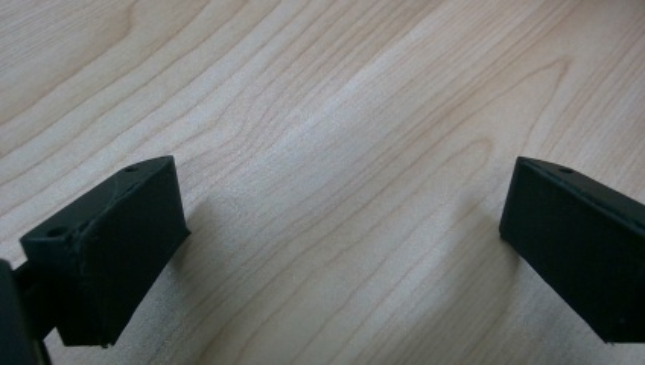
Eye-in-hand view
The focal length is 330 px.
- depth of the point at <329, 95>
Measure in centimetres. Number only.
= 11.8
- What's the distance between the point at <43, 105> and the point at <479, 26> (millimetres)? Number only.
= 166
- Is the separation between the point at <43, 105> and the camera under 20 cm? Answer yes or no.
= yes
